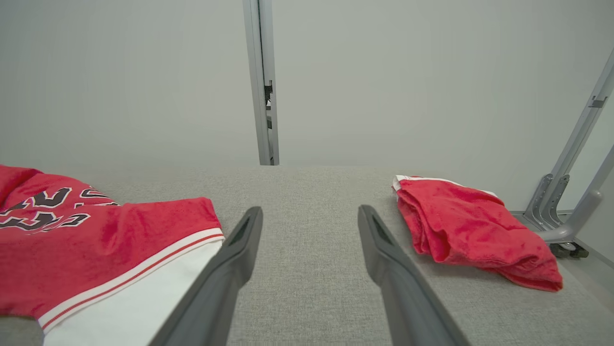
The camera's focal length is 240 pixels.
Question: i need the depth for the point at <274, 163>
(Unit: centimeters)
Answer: Around 81.4 cm

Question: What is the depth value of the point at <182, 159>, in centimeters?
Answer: Around 78.2 cm

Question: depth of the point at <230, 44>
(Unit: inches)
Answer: Around 24.8 in

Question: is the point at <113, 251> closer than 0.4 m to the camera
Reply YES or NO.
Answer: YES

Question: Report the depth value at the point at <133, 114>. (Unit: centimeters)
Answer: Around 71.3 cm

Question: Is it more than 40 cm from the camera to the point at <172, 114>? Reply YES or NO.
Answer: YES

